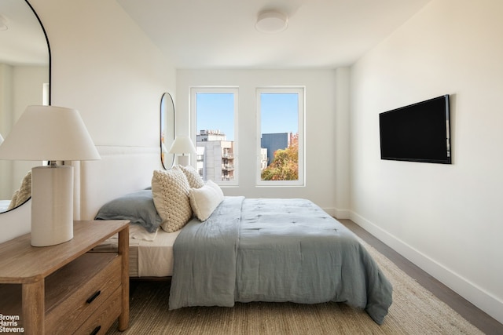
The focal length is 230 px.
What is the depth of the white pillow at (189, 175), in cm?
252.1
